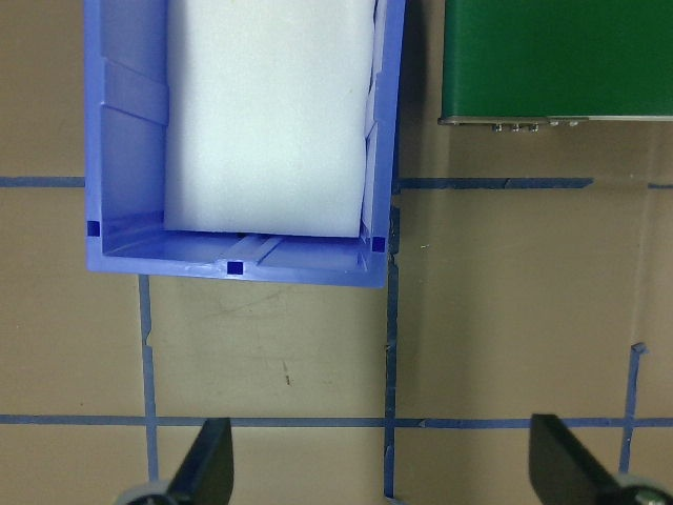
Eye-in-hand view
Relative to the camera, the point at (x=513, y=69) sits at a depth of 369 mm.
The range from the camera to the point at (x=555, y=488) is 123 mm.
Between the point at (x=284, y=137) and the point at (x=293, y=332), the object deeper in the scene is the point at (x=293, y=332).
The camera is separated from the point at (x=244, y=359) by 485 mm.
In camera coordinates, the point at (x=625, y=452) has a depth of 493 mm.
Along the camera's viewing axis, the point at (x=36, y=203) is 464 mm out.
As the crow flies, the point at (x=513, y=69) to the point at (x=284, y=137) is 190 mm.
